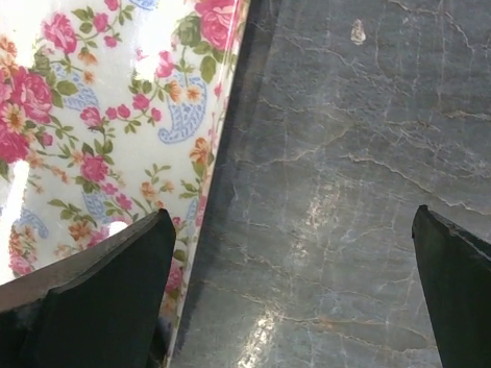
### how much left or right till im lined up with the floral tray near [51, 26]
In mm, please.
left 124 millimetres

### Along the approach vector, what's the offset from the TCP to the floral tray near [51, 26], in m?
around 0.12 metres

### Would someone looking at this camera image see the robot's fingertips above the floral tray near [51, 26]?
no

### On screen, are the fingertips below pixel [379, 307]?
no

